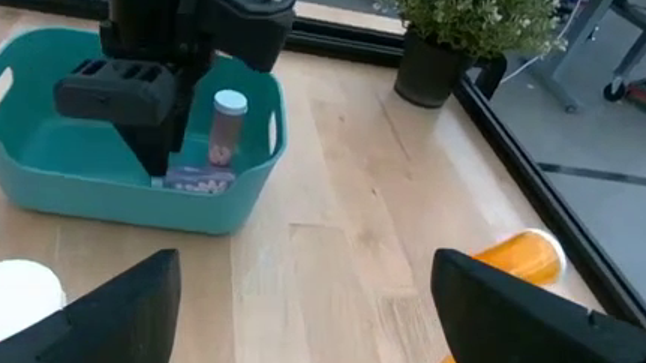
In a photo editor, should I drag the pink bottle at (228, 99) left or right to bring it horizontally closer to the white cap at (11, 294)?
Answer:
left
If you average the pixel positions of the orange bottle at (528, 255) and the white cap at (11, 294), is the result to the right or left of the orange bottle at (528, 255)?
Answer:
left
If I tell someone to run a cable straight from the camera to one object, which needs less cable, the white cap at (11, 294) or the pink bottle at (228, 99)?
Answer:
the white cap
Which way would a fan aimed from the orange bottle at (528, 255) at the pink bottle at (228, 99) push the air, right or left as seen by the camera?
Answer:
left
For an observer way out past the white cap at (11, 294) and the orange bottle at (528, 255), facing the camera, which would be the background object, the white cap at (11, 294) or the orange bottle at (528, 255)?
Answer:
the white cap
